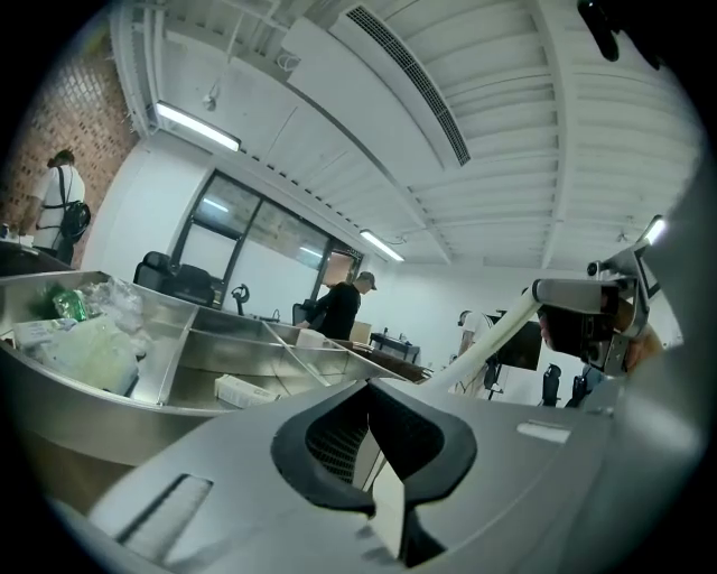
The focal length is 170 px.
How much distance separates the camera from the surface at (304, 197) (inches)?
approximately 104.3 inches

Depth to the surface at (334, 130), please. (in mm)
approximately 1229 millimetres

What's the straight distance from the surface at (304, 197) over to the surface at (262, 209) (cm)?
approximately 76.8 centimetres

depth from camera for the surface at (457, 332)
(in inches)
approximately 115.3 inches

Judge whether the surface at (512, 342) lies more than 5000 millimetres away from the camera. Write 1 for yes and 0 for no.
0

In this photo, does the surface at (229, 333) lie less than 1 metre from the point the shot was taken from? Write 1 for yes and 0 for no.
1

